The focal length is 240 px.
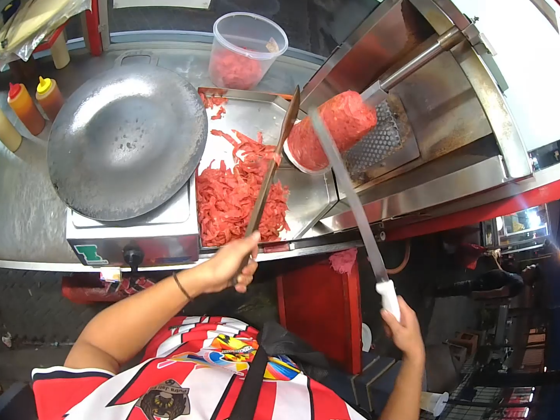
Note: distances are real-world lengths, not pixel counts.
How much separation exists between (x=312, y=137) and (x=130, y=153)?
0.345 m

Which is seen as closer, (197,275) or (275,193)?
(197,275)

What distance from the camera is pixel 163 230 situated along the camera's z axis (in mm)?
404

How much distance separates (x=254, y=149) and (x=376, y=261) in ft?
1.279

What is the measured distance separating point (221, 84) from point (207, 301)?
1.192 metres

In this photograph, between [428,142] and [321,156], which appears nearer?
[428,142]

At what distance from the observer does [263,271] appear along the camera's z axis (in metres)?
1.749

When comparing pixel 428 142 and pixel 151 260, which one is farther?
pixel 151 260

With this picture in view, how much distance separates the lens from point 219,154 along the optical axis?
1.816 ft

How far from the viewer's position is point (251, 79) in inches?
24.87

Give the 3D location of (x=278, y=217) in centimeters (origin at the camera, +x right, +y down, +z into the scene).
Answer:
(-0.4, 1.7, 55.7)

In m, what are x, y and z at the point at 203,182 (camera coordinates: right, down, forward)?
(-0.171, -0.062, 0.513)

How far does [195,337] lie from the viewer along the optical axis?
381mm

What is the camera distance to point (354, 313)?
0.699 metres

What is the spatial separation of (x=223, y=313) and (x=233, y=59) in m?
1.388

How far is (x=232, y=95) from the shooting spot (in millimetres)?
605

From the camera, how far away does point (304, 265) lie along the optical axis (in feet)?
3.596

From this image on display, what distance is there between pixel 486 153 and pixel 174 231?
22.02 inches

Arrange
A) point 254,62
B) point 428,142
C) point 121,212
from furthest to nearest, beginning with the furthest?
point 254,62, point 428,142, point 121,212

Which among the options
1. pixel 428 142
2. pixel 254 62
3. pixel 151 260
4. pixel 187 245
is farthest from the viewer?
pixel 254 62

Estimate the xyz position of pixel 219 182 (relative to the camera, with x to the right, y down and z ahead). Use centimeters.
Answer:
(-13.3, -6.0, 50.5)

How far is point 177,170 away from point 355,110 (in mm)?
320

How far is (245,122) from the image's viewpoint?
604 millimetres
